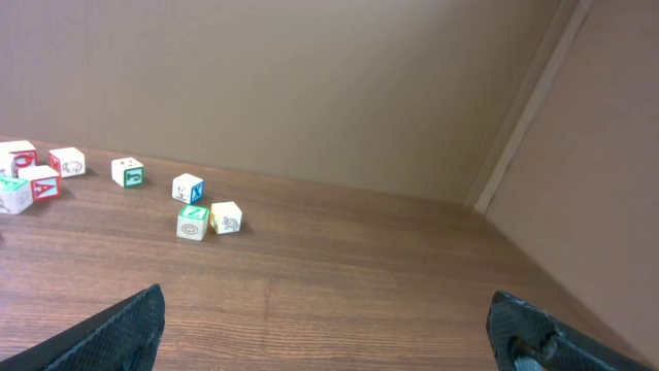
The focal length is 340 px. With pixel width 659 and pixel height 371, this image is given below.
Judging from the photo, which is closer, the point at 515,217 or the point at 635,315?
the point at 635,315

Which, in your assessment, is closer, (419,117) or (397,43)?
(397,43)

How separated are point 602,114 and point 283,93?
0.53 metres

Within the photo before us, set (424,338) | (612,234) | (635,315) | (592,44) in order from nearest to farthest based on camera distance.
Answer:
(424,338)
(635,315)
(612,234)
(592,44)

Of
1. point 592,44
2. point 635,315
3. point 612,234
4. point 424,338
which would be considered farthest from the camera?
point 592,44

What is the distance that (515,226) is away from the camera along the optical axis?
0.67 m

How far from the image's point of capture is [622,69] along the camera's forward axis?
52.8cm

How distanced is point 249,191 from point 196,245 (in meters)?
0.17

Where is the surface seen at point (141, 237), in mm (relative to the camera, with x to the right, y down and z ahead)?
(-220, 61, 389)

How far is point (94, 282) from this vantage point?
31.3 cm

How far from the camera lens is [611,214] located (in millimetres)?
509

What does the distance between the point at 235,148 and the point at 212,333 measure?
1.215 ft

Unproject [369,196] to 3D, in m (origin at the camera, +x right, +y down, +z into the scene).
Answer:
(0.080, 0.022, 0.671)

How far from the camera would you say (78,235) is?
14.37 inches

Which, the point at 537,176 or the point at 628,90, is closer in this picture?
the point at 628,90

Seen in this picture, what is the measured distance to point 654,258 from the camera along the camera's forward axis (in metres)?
0.45

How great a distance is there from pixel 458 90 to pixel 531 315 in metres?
0.63

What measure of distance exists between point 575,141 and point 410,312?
44.4 cm

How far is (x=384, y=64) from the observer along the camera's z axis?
58.4 centimetres

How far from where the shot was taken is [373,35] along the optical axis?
0.56 meters

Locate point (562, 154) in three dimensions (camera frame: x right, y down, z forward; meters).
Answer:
(0.420, -0.057, 0.600)

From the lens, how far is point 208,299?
333mm

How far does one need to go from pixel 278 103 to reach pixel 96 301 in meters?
0.40
